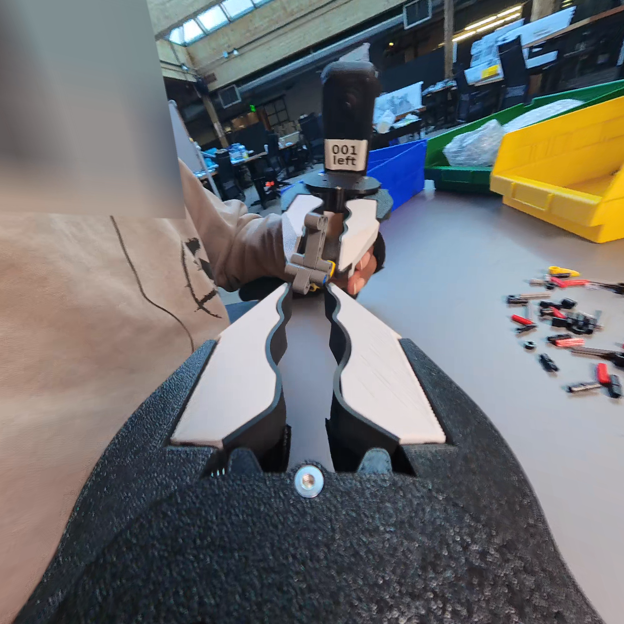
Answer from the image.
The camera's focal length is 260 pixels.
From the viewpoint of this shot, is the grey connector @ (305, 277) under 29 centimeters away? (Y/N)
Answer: Y
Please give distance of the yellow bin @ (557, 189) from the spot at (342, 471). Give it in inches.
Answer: 15.4 inches
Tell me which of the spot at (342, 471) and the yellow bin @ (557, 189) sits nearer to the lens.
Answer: The spot at (342, 471)
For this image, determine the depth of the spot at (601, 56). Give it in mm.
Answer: 3452 millimeters
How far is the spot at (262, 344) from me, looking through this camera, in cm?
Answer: 9.2 centimeters
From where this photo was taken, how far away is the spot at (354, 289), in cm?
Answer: 22.1 centimeters
